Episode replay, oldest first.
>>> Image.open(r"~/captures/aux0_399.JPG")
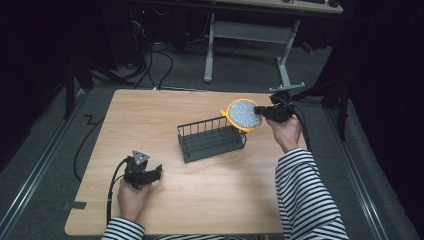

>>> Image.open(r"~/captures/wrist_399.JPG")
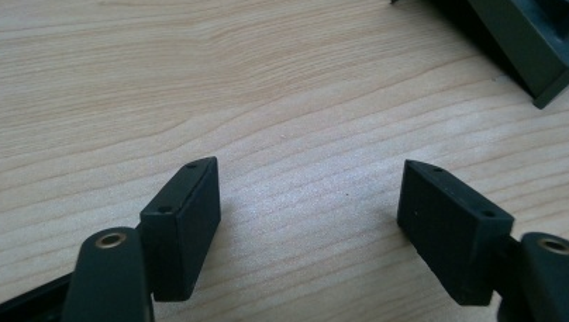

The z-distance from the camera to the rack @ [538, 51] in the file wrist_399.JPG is 13.0 cm.
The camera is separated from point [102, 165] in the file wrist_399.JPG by 12.1 cm.
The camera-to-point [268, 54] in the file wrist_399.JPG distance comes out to 15.2 cm.
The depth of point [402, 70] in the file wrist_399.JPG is 14.9 cm.
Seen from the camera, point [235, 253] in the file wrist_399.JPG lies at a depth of 10.5 cm.
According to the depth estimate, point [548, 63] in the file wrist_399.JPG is 12.9 cm from the camera.
